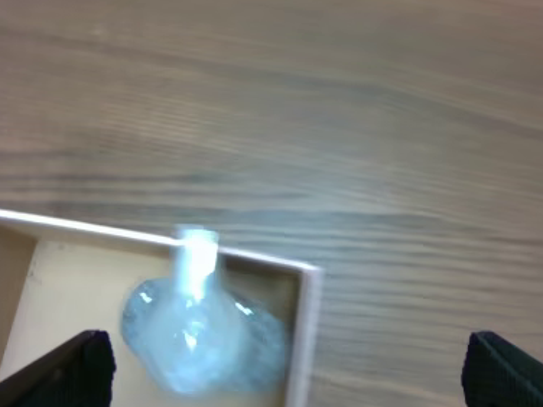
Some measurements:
How far away does the box located at (29, 276) sit from the point where this was shot? Tell me briefly.

The camera is 32.4 centimetres from the box located at (29, 276).

Figure out whether the box located at (29, 276) lies left or right of the hand. Tell me briefly.

Left for the box located at (29, 276).

